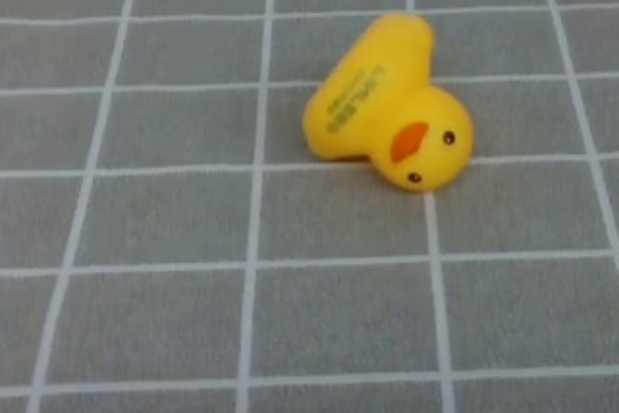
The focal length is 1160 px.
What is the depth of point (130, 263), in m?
0.31
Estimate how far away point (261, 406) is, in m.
0.28
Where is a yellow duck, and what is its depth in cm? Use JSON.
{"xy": [388, 103], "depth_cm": 31.4}
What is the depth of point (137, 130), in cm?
35.7
